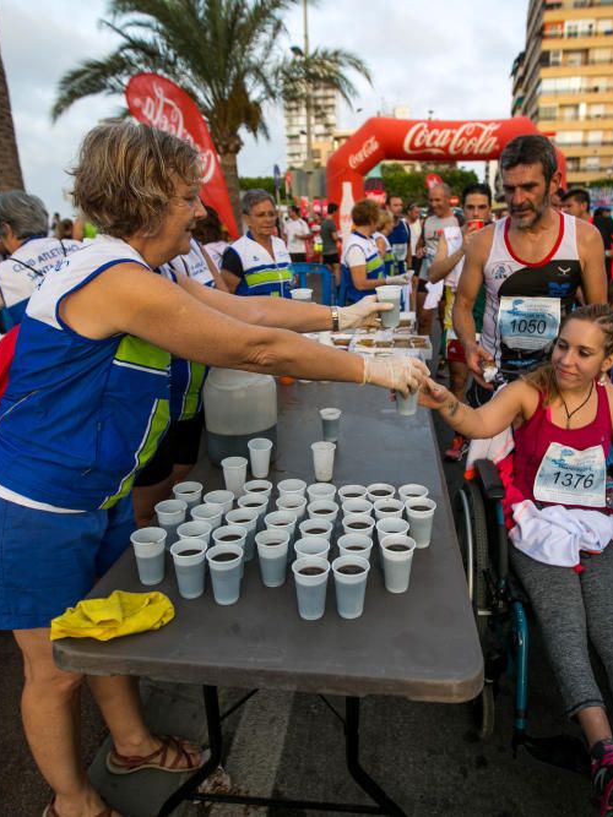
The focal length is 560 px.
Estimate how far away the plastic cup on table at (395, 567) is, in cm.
153.2
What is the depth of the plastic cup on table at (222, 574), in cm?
149.3
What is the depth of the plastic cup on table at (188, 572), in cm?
151.8
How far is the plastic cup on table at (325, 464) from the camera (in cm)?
217.2
